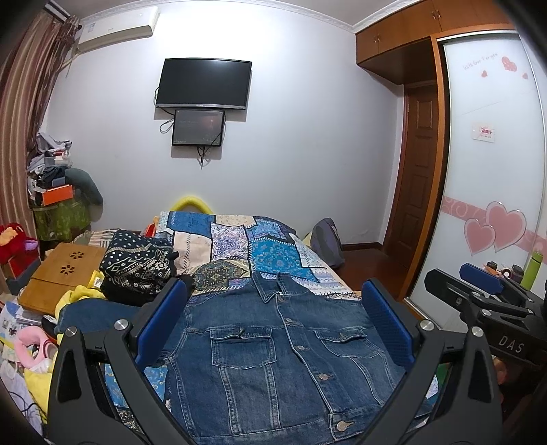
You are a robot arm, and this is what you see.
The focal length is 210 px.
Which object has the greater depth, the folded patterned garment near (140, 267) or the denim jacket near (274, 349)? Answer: The folded patterned garment
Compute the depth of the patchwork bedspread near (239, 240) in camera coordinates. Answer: 91 cm
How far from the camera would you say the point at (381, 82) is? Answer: 170 cm
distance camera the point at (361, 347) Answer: 37 cm
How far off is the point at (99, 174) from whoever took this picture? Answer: 127 cm
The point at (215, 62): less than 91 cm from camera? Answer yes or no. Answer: No
